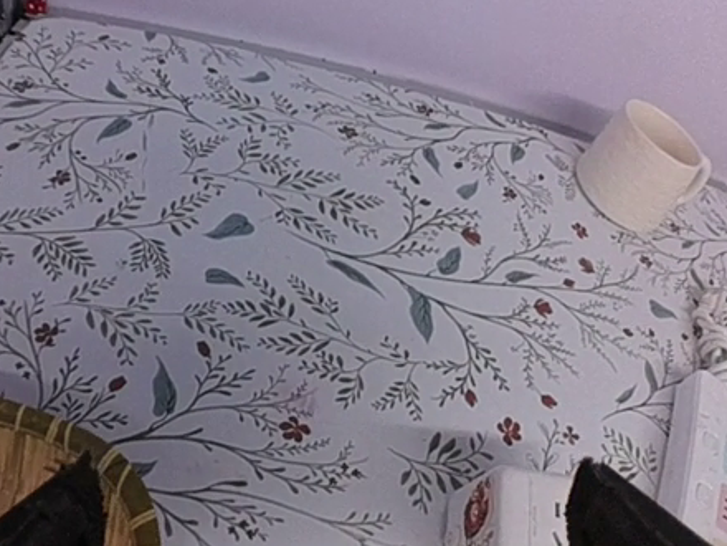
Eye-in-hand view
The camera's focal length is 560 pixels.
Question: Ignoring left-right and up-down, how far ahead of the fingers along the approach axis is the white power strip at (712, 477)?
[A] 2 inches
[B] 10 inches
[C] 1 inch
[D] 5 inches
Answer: D

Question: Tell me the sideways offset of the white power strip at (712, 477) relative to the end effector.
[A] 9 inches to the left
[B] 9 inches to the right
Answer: B

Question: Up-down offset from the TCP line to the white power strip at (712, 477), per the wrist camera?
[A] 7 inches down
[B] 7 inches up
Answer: A

